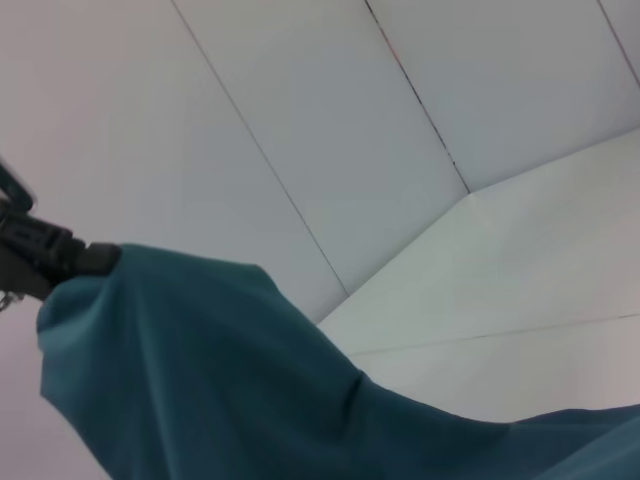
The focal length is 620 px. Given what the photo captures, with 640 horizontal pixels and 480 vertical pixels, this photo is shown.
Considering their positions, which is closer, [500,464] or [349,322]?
[500,464]

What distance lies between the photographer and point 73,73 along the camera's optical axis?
0.91 m

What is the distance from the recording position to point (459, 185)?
128.7cm

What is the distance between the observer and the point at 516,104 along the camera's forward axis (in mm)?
1133

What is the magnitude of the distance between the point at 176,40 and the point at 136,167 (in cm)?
22.9

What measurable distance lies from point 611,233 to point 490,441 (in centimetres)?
35.5

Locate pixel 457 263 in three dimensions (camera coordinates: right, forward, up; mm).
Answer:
(198, 891, -34)

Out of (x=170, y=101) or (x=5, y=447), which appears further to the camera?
(x=170, y=101)

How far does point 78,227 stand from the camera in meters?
0.87

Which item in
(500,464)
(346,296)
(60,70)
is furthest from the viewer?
(346,296)

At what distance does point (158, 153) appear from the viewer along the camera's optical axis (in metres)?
0.95

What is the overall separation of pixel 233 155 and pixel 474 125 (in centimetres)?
48.9

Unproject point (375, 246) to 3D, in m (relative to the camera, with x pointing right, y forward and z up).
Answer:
(0.102, 1.136, -0.011)

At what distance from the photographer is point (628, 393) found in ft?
1.31

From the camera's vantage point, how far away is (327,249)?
3.534 ft

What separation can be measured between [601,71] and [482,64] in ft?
0.69

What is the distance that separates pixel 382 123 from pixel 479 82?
0.19 m

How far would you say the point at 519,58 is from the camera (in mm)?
1089

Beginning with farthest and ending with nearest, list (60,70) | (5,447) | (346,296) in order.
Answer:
(346,296), (60,70), (5,447)

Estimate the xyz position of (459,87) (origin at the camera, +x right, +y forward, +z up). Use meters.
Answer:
(0.267, 1.195, 0.291)

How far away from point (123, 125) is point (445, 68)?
61.3cm

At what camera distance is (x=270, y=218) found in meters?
1.03
